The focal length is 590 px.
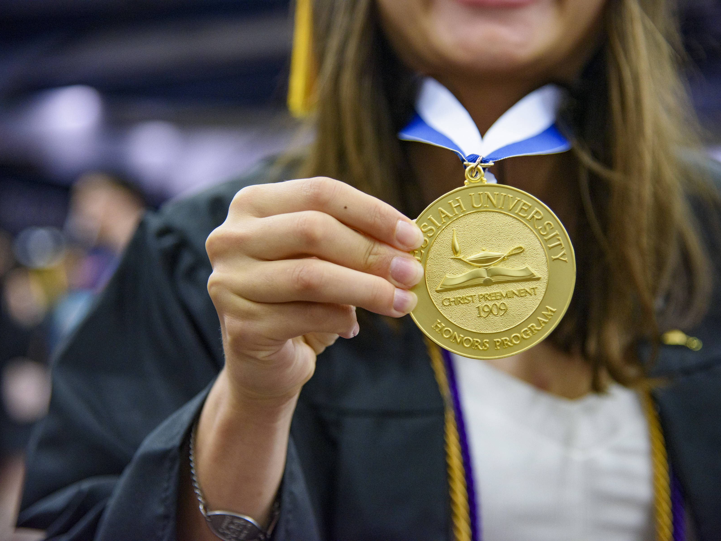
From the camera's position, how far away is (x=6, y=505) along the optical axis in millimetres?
4383

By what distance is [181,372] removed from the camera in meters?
1.11

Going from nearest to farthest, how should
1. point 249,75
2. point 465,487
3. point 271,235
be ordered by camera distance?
point 271,235 < point 465,487 < point 249,75

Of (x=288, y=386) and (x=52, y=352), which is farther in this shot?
(x=52, y=352)

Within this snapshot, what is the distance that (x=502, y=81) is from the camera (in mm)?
1044

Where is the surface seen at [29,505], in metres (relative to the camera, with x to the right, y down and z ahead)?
(-0.60, 0.43, 1.09)

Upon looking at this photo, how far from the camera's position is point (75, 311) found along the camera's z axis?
3823 mm

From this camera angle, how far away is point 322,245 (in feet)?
2.22

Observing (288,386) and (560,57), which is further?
(560,57)

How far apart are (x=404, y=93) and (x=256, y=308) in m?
0.66

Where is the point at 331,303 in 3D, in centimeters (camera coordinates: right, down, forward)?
(-3, 4, 71)

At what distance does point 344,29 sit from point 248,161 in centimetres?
715

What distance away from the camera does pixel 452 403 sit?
1116 millimetres

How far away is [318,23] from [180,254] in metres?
0.60

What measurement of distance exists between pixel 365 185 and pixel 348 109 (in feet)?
0.53

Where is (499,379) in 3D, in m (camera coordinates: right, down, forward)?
(0.27, 0.21, 1.16)

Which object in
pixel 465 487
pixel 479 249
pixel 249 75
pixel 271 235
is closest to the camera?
pixel 271 235

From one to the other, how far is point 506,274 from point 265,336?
0.33 m

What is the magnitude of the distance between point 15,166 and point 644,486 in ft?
38.2

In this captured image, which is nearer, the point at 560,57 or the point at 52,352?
the point at 560,57

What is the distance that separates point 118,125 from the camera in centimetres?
867

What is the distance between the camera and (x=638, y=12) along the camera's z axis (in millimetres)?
1116

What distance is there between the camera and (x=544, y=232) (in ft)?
2.67
